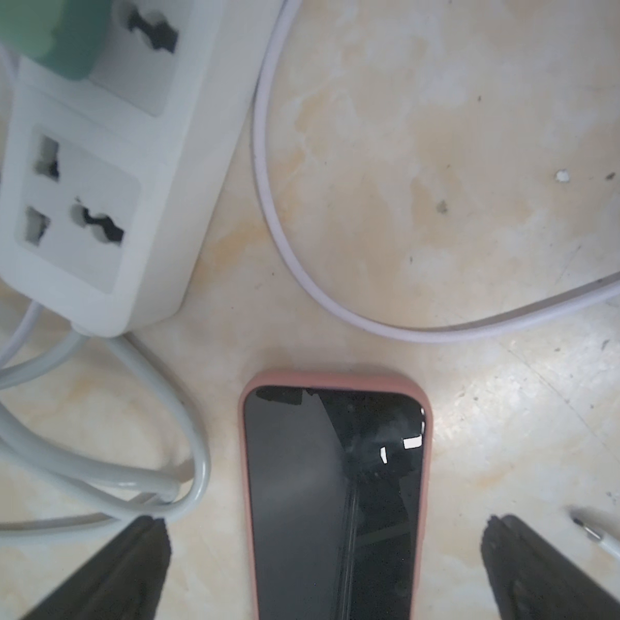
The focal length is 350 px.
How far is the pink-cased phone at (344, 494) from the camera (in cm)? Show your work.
Actual span ~ 7.5 cm
Edges: (243, 494), (427, 494)
Span in pixels = 427 - 243 = 184 px
Distance from the camera = focal length * actual span / span in pixels = 350 * 7.5 / 184 = 14.3 cm
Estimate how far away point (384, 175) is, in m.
0.111
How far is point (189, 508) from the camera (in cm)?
15.2
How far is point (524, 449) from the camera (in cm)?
13.1
